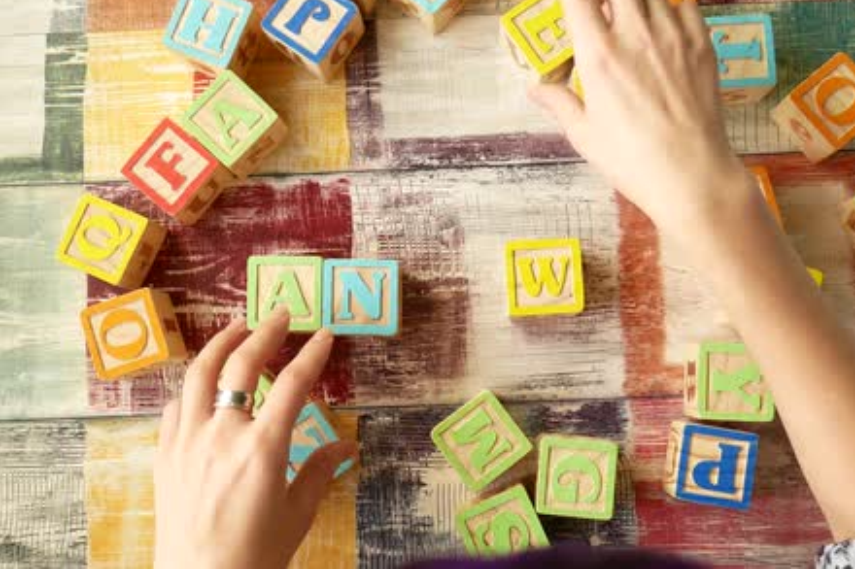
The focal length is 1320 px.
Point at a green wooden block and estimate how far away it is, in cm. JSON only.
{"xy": [480, 439], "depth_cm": 68.9}
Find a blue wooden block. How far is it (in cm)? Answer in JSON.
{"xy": [208, 26], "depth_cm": 70.0}
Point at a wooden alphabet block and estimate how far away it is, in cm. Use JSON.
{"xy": [830, 107], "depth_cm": 69.2}
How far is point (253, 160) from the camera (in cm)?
71.0
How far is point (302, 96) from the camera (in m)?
0.72
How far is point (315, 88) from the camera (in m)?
0.72
